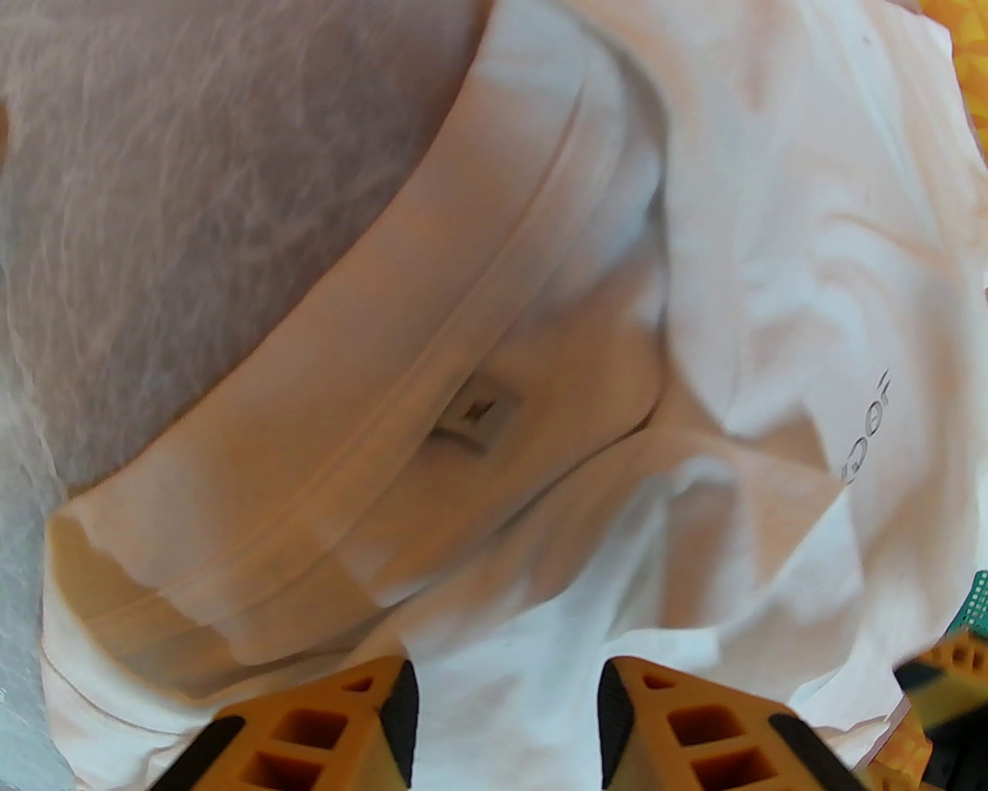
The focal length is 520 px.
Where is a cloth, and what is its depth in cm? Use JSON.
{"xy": [701, 229], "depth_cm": 10.5}
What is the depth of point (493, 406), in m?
0.095
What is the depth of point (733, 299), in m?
0.109
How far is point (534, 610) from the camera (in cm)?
9.8
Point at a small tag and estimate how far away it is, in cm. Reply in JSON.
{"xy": [482, 410], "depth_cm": 9.5}
